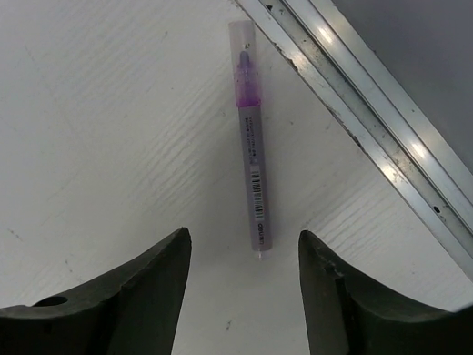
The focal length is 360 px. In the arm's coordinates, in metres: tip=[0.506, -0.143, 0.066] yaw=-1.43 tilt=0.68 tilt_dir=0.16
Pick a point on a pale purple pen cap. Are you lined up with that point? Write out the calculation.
Pale purple pen cap: pixel (243, 44)
Where the gripper would land, going straight down: (247, 214)
Gap right in the image ≈ -0.002 m
Gap up in the image ≈ 0.085 m
Image right, in the arm's axes = (cos(yaw), sin(yaw)) = (cos(-1.43), sin(-1.43)) = (0.140, -0.990)
Image up, in the arm's axes = (-sin(yaw), cos(yaw)) = (0.990, 0.140)
Move = gap right × image right + gap up × image up = -0.002 × (0.140, -0.990) + 0.085 × (0.990, 0.140) = (0.084, 0.014) m
Goal = tip + move = (0.506, -0.143) + (0.084, 0.014) = (0.590, -0.129) m
Length of the move = √(0.084² + 0.014²) = 0.085 m
Lined up (within 0.02 m)? 0.085 ≥ 0.02, so no
